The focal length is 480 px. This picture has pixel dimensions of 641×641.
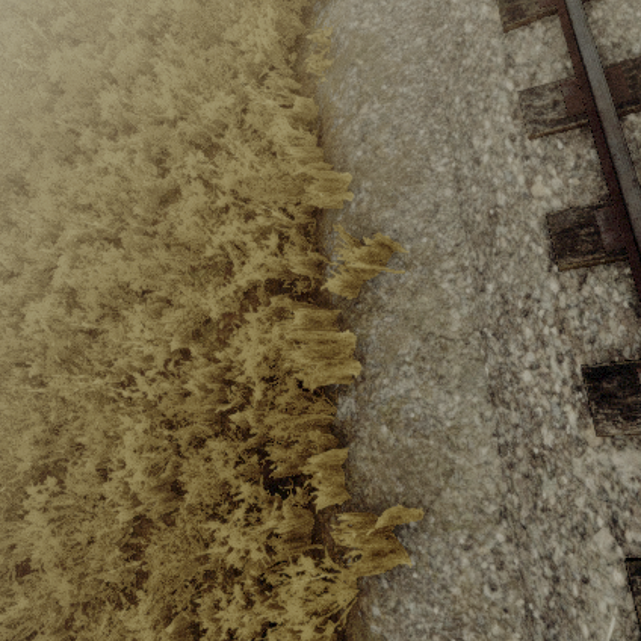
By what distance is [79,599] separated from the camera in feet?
15.9

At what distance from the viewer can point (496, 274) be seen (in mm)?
3398

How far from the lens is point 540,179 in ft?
10.9

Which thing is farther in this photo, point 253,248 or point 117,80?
point 117,80

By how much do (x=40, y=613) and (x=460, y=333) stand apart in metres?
4.79

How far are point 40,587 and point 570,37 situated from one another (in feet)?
22.2

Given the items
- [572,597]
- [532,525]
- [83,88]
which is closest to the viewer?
[572,597]

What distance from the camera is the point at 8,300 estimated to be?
20.8ft

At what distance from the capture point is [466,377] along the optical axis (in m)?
3.43

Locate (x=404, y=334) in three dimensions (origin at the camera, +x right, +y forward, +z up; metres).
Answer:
(0.64, 3.69, -0.09)

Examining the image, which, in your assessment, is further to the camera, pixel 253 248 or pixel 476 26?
pixel 253 248

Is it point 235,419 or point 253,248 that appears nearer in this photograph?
point 235,419

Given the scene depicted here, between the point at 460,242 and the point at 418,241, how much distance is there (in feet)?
1.09

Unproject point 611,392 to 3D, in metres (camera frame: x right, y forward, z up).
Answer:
(1.71, 2.86, -0.40)

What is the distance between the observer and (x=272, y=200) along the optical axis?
4.66 metres

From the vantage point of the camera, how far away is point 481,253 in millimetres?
3512

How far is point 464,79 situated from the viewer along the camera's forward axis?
12.5 feet

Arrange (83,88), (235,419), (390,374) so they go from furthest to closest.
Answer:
(83,88)
(235,419)
(390,374)

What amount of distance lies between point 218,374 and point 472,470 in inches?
104

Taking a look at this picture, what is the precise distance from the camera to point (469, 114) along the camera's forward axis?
3.74 m

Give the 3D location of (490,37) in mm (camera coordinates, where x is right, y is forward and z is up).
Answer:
(1400, 3737, 2336)

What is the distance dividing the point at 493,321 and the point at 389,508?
4.67 ft

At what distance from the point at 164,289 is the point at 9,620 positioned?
341 cm
